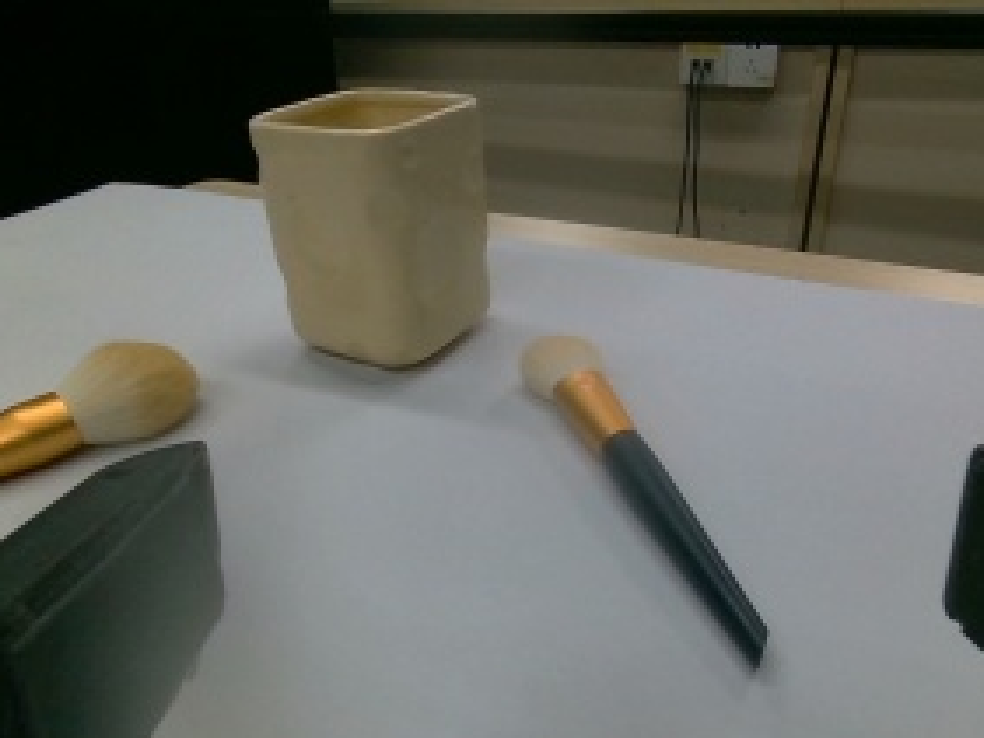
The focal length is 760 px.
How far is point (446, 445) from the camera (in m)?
0.302
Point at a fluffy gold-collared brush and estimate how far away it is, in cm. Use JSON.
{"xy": [120, 400], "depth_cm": 30.1}
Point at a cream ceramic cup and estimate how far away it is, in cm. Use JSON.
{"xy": [369, 152], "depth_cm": 29.3}
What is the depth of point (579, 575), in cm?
23.8
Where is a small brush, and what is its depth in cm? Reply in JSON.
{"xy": [562, 375], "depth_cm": 31.4}
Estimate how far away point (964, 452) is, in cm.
28.1
